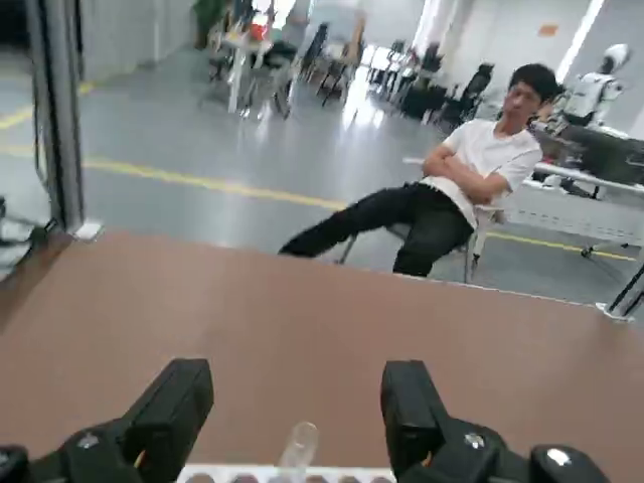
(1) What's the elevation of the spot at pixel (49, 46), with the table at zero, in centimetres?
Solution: 28.5 cm.
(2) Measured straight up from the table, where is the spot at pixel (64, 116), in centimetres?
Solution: 19.3 cm.
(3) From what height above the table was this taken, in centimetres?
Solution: 40.9 cm.
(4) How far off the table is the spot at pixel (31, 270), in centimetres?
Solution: 0.0 cm.
